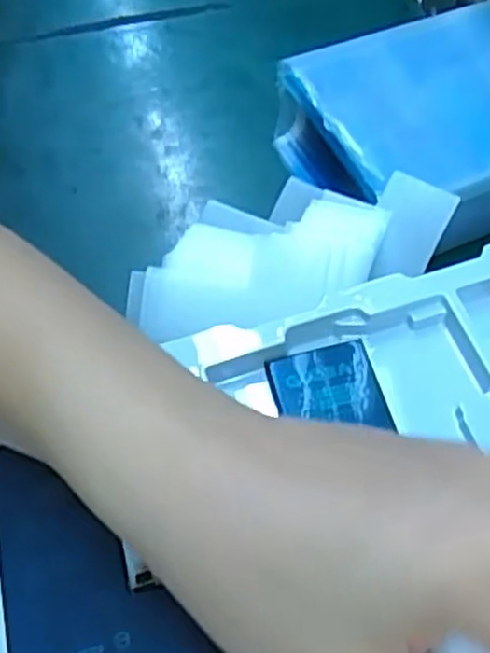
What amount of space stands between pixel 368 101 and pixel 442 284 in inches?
5.66

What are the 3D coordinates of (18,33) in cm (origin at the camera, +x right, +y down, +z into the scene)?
(-14.1, -18.4, 51.2)

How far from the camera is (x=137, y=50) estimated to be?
498mm

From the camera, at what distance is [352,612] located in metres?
0.155

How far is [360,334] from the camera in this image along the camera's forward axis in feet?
0.949

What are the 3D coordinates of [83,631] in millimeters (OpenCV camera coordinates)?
(-50, 96, 231)

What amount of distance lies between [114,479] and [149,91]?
0.341 meters

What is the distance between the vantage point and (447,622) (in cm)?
15.1

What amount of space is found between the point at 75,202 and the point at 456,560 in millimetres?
337

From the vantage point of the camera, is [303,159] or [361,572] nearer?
[361,572]

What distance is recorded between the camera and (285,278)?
0.346 meters

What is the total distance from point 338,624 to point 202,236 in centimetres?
25.1

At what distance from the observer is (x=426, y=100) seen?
1.287 feet

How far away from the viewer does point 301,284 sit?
34.3cm

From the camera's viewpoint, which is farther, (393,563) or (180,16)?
(180,16)

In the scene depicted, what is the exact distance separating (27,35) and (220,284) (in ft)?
0.833

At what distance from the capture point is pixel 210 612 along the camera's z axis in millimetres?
168

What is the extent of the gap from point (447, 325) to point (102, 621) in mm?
167

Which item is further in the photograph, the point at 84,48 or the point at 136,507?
the point at 84,48

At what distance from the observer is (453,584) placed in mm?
148

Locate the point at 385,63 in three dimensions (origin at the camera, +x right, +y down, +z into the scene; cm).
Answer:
(7.7, -14.0, 40.7)

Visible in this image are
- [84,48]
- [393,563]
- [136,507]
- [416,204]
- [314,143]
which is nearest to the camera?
[393,563]

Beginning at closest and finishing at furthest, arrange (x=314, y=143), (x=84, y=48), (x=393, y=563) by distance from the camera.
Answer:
(x=393, y=563) → (x=314, y=143) → (x=84, y=48)
